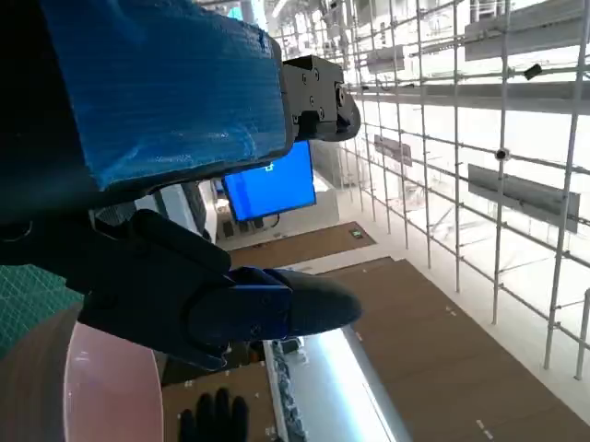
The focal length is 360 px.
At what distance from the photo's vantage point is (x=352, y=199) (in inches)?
221.34

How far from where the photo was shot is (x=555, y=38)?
220.1 cm

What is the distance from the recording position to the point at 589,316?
2.46m

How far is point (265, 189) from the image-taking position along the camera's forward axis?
4.801ft

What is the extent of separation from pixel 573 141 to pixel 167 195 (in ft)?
8.30

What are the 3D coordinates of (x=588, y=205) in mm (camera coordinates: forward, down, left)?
(2353, -115, -1939)

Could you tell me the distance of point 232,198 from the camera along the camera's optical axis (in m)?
1.45

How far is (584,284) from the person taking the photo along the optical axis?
2520mm

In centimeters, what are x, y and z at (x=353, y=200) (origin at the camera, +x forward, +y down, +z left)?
(562.3, -35.8, -92.6)

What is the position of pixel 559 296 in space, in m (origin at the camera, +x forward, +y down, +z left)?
(2.712, 0.552, -2.011)

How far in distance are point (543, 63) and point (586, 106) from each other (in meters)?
0.47

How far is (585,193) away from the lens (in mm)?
2352

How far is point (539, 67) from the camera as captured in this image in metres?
2.41

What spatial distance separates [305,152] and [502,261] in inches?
105.53

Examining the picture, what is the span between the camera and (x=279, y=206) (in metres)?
1.52
